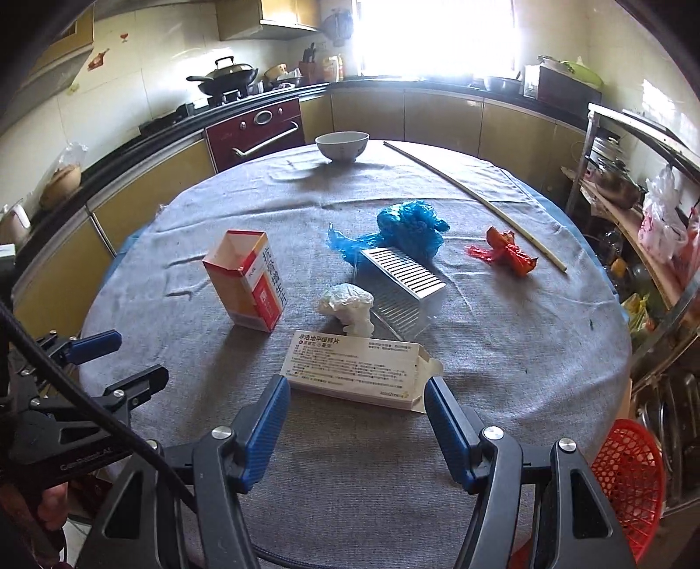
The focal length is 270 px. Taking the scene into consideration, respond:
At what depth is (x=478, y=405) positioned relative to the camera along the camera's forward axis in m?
0.184

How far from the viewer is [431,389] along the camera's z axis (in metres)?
0.109

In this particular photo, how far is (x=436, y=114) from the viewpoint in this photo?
1.115 m

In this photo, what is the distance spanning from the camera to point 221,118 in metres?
0.623

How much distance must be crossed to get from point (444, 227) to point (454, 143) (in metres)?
1.329

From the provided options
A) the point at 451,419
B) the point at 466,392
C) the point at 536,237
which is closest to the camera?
the point at 451,419

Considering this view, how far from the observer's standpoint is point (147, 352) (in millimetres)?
233

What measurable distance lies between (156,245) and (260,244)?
337mm

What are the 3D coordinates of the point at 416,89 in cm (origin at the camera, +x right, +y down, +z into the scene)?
(32.7, -116.3, 104.5)

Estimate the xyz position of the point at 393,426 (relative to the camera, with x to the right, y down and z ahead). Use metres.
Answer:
(0.028, 0.085, 0.180)

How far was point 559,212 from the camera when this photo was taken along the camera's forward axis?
0.376 meters

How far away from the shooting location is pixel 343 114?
1260 mm

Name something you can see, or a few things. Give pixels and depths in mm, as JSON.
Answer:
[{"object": "white bowl", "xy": [342, 146], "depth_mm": 470}, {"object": "red wrapper", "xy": [509, 251], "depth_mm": 265}, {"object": "long thin stick", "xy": [472, 193], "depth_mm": 398}, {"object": "grey cloth", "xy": [502, 350], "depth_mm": 212}, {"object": "flat white medicine box", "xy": [354, 370], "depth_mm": 192}, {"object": "blue plastic bag", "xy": [406, 228], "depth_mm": 250}]

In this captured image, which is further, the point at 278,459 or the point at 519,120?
the point at 519,120

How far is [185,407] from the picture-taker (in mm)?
193

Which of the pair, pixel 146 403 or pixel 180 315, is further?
pixel 180 315

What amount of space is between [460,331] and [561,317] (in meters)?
0.127

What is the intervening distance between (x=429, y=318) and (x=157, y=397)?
10.75 inches
